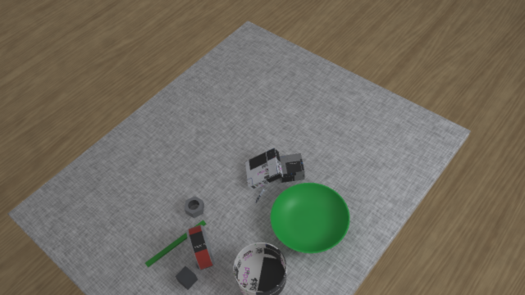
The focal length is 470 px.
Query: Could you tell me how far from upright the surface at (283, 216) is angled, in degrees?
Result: approx. 56 degrees
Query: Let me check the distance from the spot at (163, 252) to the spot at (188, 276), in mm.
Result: approx. 90 mm
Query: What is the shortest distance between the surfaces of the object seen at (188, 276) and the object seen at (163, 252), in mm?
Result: approx. 62 mm
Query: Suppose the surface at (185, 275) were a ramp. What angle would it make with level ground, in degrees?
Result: approx. 1 degree
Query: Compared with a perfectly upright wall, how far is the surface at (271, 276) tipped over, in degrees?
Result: approx. 90 degrees
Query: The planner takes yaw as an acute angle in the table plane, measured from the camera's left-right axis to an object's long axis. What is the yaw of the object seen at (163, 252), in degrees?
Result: approx. 40 degrees
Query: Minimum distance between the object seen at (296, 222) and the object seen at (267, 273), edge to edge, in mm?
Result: approx. 19 mm
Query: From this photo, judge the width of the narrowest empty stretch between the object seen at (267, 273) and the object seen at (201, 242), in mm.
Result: approx. 41 mm
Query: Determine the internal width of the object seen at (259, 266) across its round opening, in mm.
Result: approx. 98 mm
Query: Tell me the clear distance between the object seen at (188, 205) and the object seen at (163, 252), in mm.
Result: approx. 17 mm
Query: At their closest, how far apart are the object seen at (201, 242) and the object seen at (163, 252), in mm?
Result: approx. 23 mm
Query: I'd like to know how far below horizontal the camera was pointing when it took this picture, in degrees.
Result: approx. 53 degrees
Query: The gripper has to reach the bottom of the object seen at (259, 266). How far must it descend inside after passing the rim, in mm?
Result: approx. 48 mm
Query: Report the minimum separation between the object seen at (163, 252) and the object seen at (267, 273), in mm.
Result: approx. 121 mm
